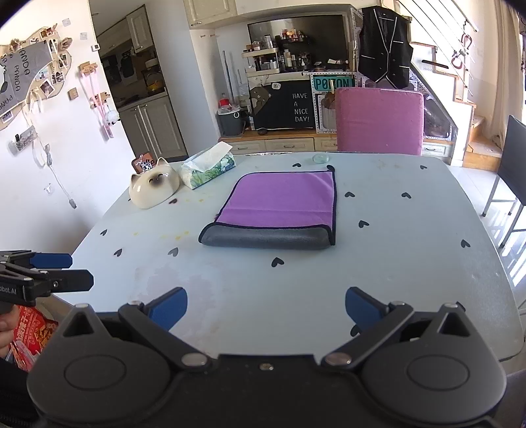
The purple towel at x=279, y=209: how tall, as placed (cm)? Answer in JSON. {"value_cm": 2.8}
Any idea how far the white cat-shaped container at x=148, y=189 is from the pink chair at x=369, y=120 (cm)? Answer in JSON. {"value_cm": 174.5}
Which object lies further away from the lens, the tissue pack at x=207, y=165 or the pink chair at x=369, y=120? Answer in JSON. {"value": "pink chair"}
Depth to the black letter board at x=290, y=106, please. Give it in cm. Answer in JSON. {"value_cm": 210.9}
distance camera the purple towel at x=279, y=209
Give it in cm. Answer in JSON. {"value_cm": 60.9}
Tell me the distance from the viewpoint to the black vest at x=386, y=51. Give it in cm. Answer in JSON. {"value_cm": 140.5}
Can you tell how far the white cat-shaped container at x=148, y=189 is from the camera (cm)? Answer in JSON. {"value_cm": 69.6}
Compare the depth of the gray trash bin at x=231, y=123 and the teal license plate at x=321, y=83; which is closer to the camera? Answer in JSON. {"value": "teal license plate"}
